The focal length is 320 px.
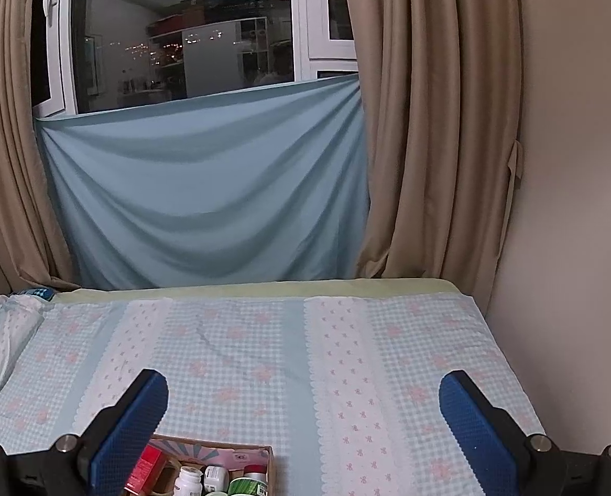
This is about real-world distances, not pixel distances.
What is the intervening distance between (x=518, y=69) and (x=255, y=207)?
1.02 meters

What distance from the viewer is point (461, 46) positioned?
72.4cm

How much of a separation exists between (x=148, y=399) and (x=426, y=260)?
3.451 feet

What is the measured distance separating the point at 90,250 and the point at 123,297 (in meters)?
0.39

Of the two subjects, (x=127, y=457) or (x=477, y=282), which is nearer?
(x=127, y=457)

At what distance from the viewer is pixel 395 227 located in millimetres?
950

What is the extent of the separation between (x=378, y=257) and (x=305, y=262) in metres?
0.33

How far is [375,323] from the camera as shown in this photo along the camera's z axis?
83.7cm

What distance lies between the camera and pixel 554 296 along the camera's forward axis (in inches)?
26.56

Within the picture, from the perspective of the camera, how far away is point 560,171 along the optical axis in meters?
0.64

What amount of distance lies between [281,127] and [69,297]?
1.01 metres

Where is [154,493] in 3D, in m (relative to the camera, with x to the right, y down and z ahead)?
(-0.274, 0.433, 0.402)

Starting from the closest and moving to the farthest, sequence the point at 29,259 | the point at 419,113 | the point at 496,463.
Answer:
the point at 496,463 → the point at 419,113 → the point at 29,259

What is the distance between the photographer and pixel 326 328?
2.726ft

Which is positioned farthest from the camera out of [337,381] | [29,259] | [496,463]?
[29,259]

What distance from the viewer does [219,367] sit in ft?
2.37

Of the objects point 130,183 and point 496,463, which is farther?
point 130,183

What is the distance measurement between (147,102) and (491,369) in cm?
136.1

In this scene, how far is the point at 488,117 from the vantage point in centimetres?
80.9

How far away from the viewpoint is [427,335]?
2.566 feet

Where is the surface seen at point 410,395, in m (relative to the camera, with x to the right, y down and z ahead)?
(0.236, 0.322, 0.630)

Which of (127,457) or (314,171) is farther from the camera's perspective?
(314,171)

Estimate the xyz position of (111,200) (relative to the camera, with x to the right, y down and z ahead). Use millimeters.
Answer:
(-743, -200, 1065)
